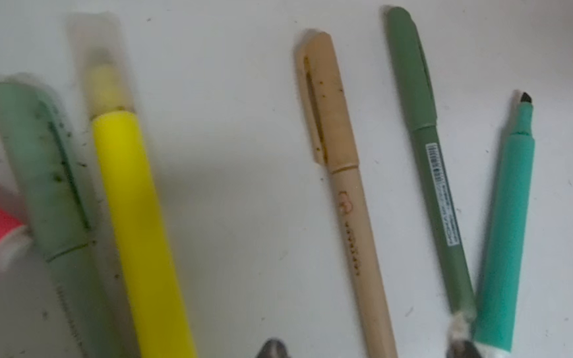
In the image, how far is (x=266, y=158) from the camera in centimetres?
18.7

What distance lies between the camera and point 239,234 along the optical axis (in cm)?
18.1

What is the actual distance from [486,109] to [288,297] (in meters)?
0.128

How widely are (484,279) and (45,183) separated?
6.79 inches

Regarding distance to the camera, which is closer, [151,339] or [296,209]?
[151,339]

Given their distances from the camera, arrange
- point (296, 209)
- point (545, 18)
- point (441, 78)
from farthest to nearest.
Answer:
point (545, 18) > point (441, 78) > point (296, 209)

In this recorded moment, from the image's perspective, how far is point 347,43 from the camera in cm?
20.2

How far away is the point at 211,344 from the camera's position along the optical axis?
0.569ft

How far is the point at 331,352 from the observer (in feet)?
0.587

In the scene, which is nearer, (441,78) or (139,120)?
(139,120)

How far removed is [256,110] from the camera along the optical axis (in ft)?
0.620

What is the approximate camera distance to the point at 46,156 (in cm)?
16.7

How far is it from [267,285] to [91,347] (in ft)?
0.187

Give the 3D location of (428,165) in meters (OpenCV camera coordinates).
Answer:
(0.064, -0.006, 0.190)

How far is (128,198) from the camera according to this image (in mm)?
168

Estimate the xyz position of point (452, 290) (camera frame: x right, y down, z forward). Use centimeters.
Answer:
(7.2, 4.4, 18.6)

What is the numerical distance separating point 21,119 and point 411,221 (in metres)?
0.151

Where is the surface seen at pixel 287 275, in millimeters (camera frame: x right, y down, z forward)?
(2, 34, 181)

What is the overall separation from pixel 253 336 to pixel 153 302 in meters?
0.037

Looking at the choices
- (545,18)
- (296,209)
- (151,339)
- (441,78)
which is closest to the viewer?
(151,339)

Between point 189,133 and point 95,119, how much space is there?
1.25 inches

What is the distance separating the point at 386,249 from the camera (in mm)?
189
